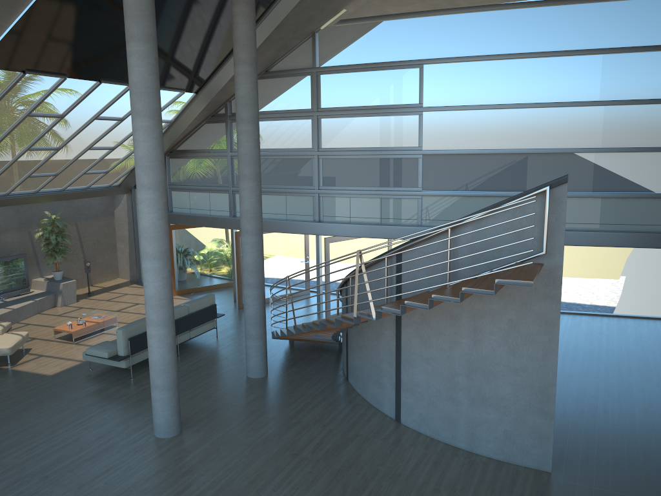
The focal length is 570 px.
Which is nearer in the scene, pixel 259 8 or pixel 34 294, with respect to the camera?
pixel 259 8

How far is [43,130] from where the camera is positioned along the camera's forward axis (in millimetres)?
11190

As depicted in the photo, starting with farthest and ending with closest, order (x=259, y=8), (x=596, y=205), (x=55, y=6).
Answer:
(x=596, y=205), (x=259, y=8), (x=55, y=6)

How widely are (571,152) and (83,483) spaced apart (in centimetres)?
1011

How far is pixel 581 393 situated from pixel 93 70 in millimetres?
9874

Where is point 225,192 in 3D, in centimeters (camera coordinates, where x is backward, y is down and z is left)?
(-1476, -142, 271)

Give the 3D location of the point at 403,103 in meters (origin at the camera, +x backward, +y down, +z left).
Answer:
(-12.27, -3.09, -1.57)

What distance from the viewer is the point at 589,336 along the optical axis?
473 inches

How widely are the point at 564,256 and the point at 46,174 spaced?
16982 mm

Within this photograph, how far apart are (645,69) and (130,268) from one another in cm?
1456

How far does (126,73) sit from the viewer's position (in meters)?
10.6

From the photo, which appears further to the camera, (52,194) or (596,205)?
(52,194)

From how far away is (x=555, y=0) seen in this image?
36.0 ft

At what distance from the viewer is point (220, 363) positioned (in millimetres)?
10776

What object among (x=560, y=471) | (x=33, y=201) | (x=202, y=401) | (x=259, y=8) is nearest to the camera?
(x=560, y=471)

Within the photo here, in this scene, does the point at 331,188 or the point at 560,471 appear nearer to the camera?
the point at 560,471

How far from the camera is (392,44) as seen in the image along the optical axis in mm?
12175

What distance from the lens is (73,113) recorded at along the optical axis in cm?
1113

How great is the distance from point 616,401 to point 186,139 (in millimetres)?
11680

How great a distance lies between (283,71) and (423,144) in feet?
12.3

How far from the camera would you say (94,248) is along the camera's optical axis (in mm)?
17191

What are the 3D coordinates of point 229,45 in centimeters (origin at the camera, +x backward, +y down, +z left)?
(-1144, -404, 202)

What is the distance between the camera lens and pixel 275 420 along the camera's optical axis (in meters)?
8.49
